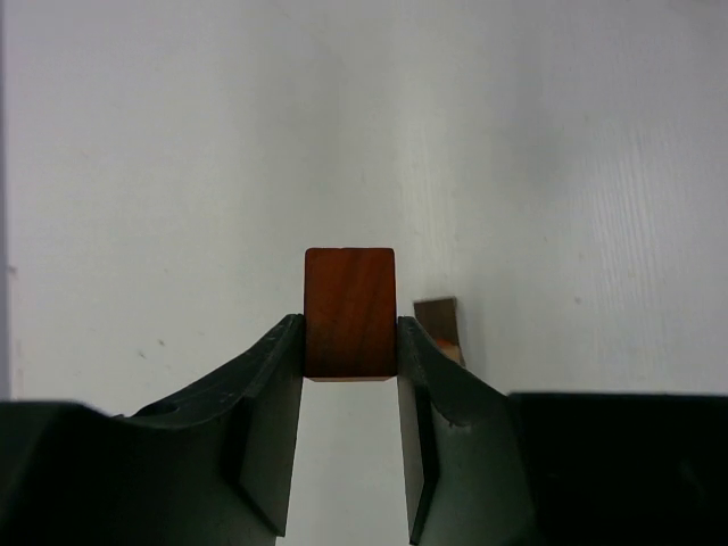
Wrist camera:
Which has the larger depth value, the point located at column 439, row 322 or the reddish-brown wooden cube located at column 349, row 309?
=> the point located at column 439, row 322
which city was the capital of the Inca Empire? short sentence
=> The capital of the Inca Empire was Cusco.
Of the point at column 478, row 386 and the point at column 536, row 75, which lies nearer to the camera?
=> the point at column 478, row 386
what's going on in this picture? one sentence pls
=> A dark two-fingered gripper is holding a reddish-brown block above a pale, scuffed surface, with another brown piece just behind the right finger.
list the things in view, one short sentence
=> Two dark gripper fingers, a reddish-brown block, a smaller-looking brown piece and a pale surface with a few marks.
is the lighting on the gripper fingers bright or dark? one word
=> Dark
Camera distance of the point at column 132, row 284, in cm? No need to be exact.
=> 48 cm
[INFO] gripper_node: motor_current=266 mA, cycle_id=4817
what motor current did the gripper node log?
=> It logged a motor current of 266 mA.
